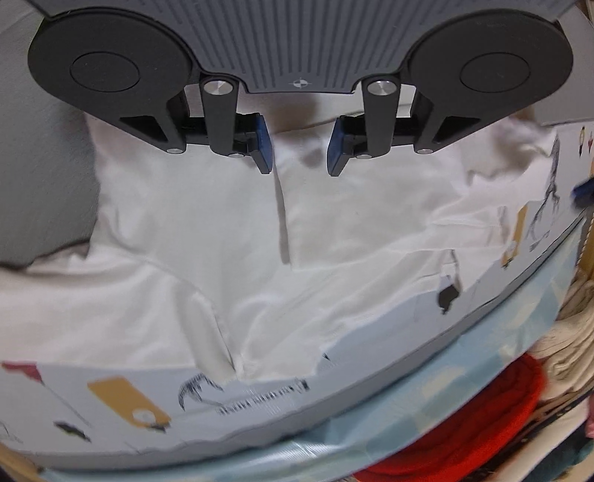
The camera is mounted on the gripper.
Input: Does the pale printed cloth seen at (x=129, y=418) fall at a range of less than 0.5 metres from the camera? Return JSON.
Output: {"answer": true}
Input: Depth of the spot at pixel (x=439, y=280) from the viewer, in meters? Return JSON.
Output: {"answer_m": 0.324}
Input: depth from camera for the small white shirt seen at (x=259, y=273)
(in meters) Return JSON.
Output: {"answer_m": 0.221}
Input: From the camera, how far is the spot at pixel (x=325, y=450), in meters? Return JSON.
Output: {"answer_m": 0.386}
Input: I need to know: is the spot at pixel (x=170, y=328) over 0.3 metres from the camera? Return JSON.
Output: {"answer": false}
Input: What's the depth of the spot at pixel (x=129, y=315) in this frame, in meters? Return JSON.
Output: {"answer_m": 0.194}
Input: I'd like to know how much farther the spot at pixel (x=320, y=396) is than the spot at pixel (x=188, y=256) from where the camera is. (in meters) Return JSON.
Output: {"answer_m": 0.155}
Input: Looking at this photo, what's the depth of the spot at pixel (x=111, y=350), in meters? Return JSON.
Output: {"answer_m": 0.201}
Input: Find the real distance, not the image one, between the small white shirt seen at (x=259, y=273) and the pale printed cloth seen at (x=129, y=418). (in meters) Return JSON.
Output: {"answer_m": 0.277}
